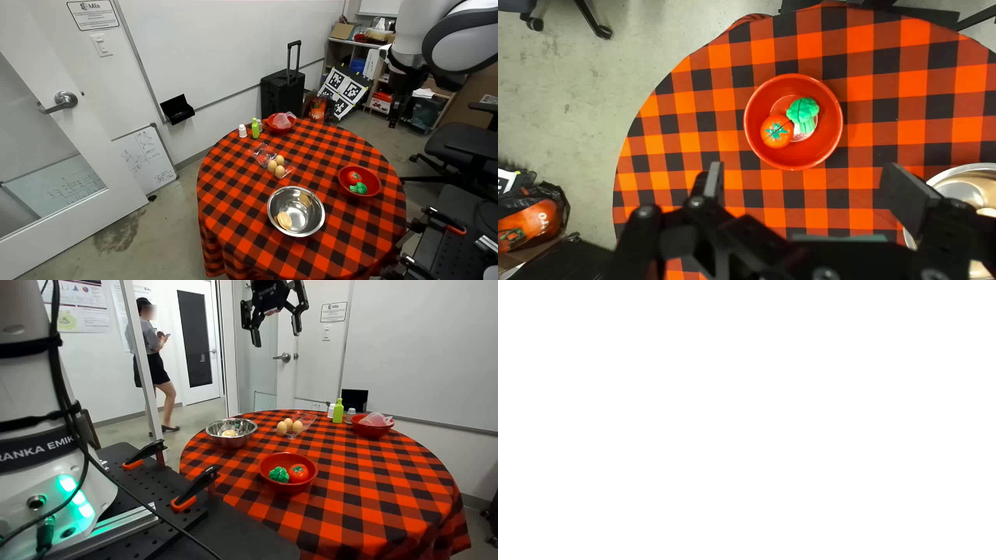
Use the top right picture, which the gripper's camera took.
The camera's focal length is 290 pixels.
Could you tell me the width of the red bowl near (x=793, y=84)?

6.8 inches

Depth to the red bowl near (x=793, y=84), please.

20.0 inches

